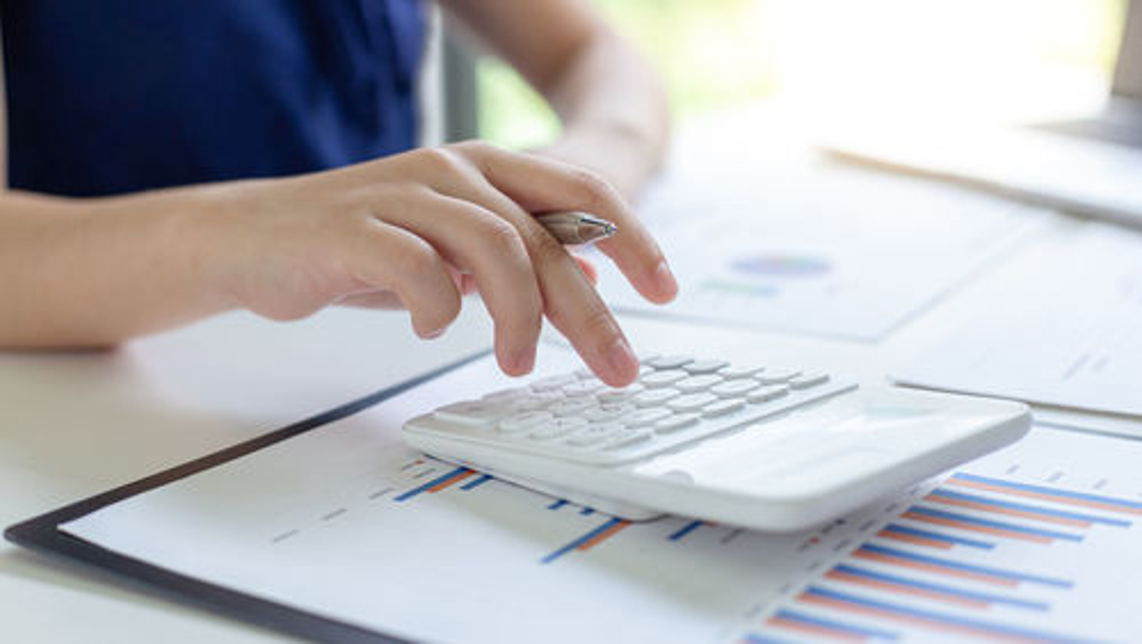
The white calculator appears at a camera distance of 0.62 meters.
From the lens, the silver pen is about 0.70 meters away.
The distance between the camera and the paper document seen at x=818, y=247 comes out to 0.93 meters.
